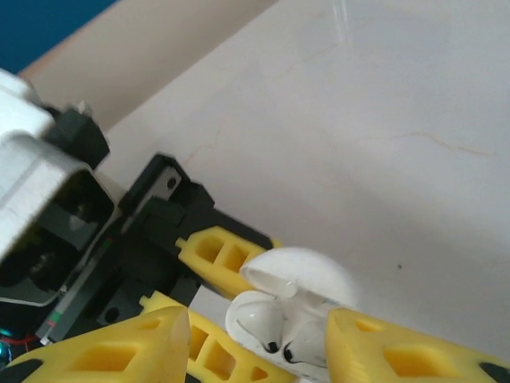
- How far ahead of the fingertips, along the gripper's axis, is the earbud at x=261, y=318 in mm?
- 21 mm
- Is the gripper's aim off the earbud at x=261, y=318 by no more than 9 mm?
- No
